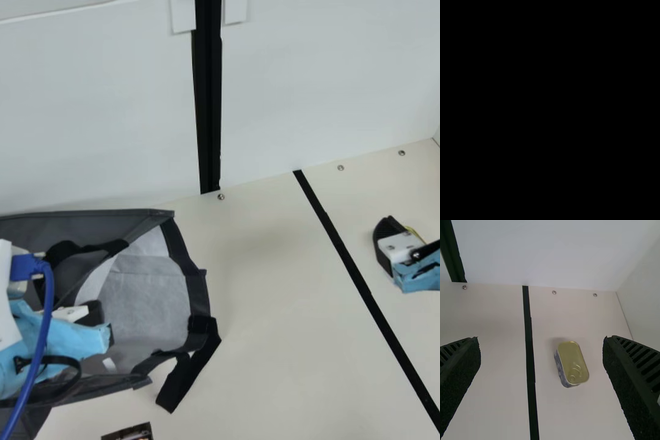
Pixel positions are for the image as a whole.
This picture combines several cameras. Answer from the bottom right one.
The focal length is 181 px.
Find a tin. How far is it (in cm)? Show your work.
Position in the image: (573, 361)
Edge pixels: (563, 342), (577, 385)
Apparent span = sqrt((577 - 563)**2 + (385 - 342)**2) = 45 px
Real span ~ 10.2 cm
Depth = focal length * real span / apparent span = 181 * 10.2 / 45 = 41.0 cm
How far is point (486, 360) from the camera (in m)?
0.412
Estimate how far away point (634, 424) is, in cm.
7.2
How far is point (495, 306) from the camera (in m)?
0.490
